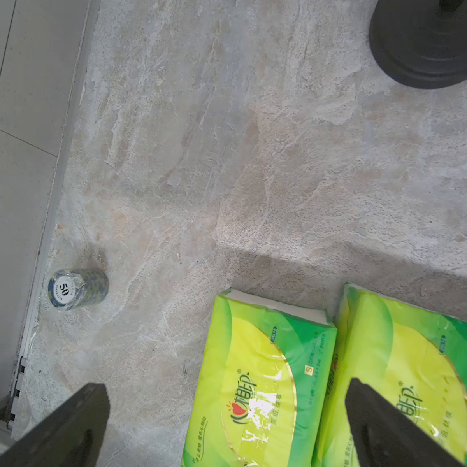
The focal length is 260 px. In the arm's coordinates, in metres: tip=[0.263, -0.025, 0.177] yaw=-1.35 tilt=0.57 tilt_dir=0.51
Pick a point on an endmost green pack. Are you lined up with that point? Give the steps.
Endmost green pack: at (262, 385)
Spot straight below the gripper: (253, 329)
Error right in the image ≈ 0.006 m
Error up in the image ≈ -0.036 m
Image right, in the arm's axes = (cos(yaw), sin(yaw)) = (cos(-1.35), sin(-1.35)) = (0.219, -0.976)
Image up, in the arm's axes = (-sin(yaw), cos(yaw)) = (0.976, 0.219)
Move = error right × image right + error up × image up = 0.006 × (0.219, -0.976) + (-0.036) × (0.976, 0.219) = (-0.034, -0.014) m
Goal = tip + move = (0.263, -0.025) + (-0.034, -0.014) = (0.229, -0.039) m
Distance to move = √((-0.034)² + (-0.014)²) = 0.037 m
Lined up (within 0.02 m)? 0.037 ≥ 0.02, so no
